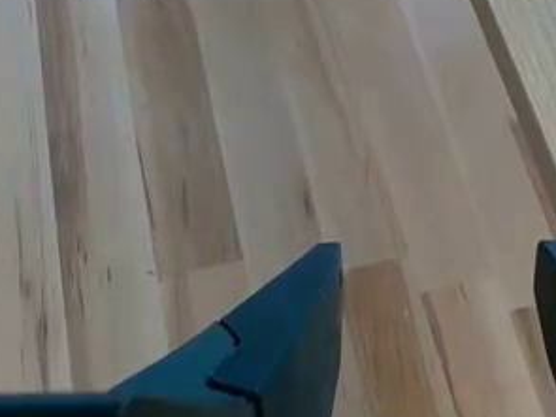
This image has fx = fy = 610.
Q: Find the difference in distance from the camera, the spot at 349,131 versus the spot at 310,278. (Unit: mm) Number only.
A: 273
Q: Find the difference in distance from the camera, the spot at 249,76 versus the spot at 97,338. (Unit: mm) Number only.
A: 54
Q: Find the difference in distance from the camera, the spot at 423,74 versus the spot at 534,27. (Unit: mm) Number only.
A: 159
